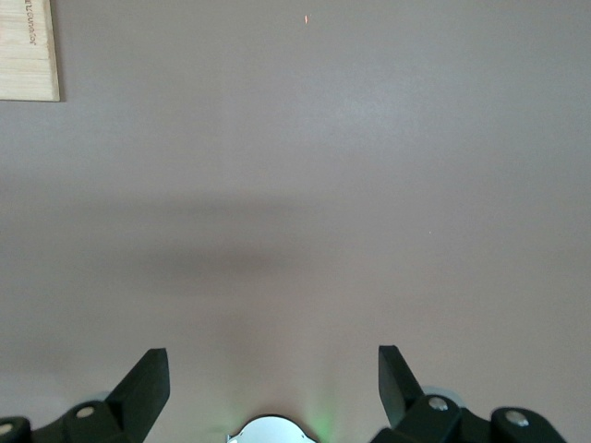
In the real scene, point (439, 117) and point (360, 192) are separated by 18cm, point to point.
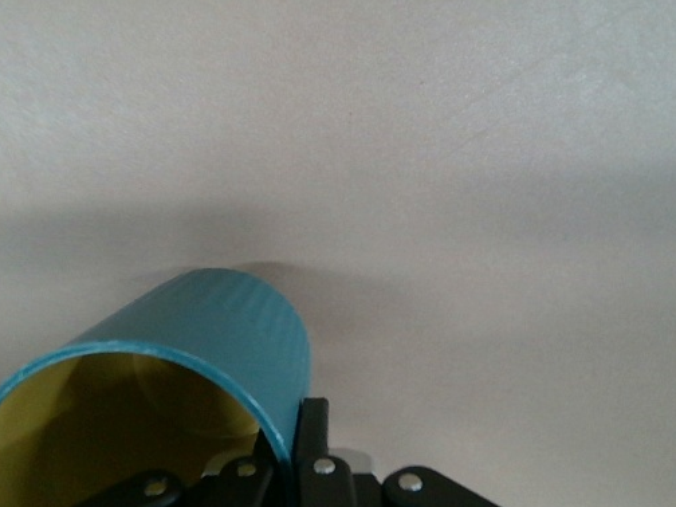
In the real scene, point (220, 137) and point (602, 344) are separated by 19cm, point to point.
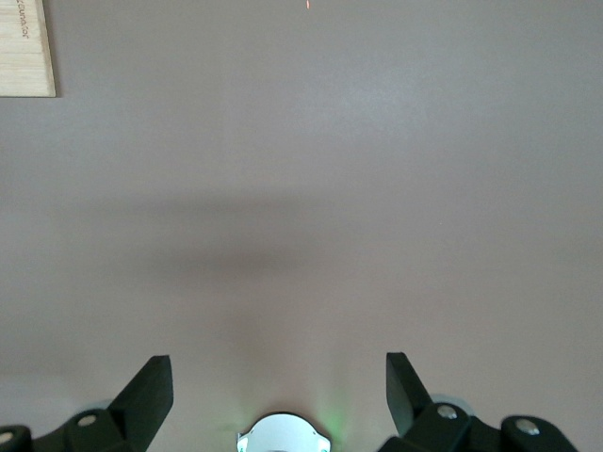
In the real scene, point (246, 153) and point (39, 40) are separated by 37cm, point to point.
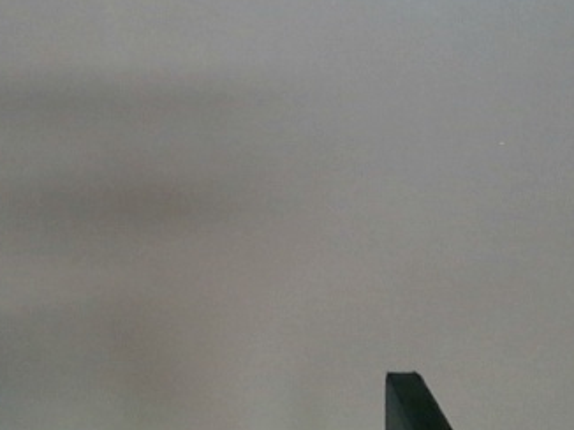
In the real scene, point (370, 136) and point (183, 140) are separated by 17cm, point to point.
